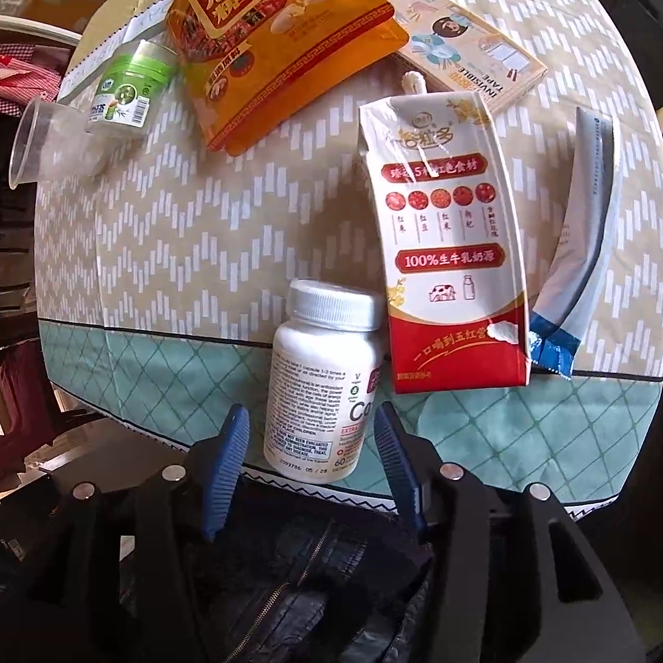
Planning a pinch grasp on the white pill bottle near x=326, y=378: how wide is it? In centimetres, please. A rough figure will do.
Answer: Something like 4 centimetres.
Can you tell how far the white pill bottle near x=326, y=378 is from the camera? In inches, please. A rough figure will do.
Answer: Somewhere near 4 inches.
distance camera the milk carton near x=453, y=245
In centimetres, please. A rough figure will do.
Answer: Close to 9 centimetres.
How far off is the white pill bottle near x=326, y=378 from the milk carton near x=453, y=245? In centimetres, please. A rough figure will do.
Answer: Roughly 6 centimetres in a straight line.
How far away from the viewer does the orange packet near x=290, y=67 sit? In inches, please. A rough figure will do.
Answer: It's about 4 inches away.
